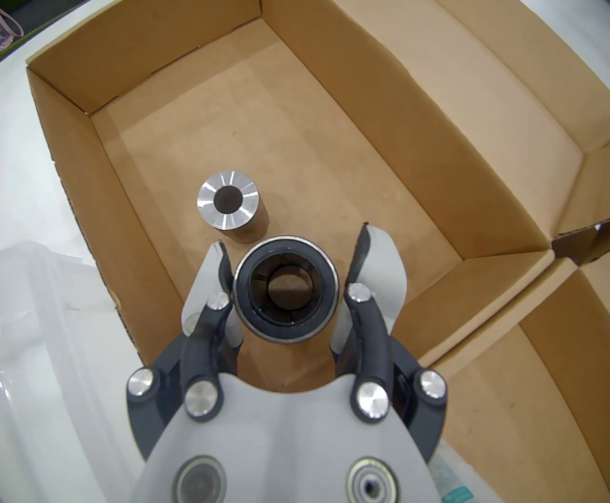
Q: Tell me how far into the scene the steel cylinder near (228, 202) sits, measured from the camera. Reply in plain English.
A: Roughly 13.7 centimeters from the viewpoint.
Q: What's the depth of the point at (136, 119) in this frame? Reply in plain English.
A: Close to 20.6 centimeters.
Q: ok so the point at (213, 88) and the point at (283, 349), which one is further away from the camera in this shot
Reply in plain English.
A: The point at (213, 88) is further.
Q: What distance is the point at (466, 455) from the camera at? Reply in plain English.
A: That's 14.8 centimeters.
Q: Could you work out the distance between the point at (466, 455) and the steel cylinder near (228, 202)? Reply in plain English.
A: Looks like 24.5 centimeters.
Q: quick q: the point at (116, 24) farther from cam than the point at (51, 258)?
A: Yes.
Q: How far into the scene is the point at (306, 344), counting from the camera? Reply in plain English.
A: It's roughly 16.4 centimeters from the lens.
